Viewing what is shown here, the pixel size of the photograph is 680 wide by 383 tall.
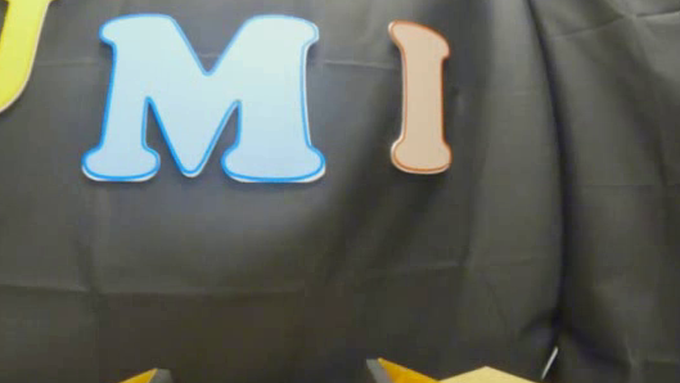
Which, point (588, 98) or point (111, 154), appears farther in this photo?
point (588, 98)

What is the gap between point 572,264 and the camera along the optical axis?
0.897 m

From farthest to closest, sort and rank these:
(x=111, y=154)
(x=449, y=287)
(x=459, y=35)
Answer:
(x=459, y=35) > (x=449, y=287) > (x=111, y=154)

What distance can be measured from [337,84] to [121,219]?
48.7cm

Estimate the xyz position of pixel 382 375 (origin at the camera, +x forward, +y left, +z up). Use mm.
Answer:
(138, -18, -76)

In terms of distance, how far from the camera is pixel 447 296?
2.666 feet

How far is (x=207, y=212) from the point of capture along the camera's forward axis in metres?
0.652

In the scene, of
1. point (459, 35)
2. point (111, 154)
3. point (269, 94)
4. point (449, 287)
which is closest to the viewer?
point (111, 154)

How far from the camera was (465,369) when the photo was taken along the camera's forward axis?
82.7 centimetres

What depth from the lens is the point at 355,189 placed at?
0.760 meters

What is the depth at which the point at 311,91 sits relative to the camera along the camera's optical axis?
750mm

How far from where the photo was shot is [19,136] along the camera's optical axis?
0.530 m

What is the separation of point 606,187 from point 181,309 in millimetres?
960

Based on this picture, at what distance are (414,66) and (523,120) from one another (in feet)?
1.100

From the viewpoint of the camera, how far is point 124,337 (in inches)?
22.29

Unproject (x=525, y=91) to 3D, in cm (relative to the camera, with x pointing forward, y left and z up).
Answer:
(95.9, -48.7, 28.1)

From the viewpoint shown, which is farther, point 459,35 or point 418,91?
point 459,35

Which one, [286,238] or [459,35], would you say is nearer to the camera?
[286,238]

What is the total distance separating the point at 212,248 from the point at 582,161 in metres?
0.880

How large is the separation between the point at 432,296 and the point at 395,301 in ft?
0.288

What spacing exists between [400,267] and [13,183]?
72.1 centimetres

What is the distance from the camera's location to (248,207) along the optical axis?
680 mm

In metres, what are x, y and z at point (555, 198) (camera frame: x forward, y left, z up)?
(0.969, -0.567, -0.023)
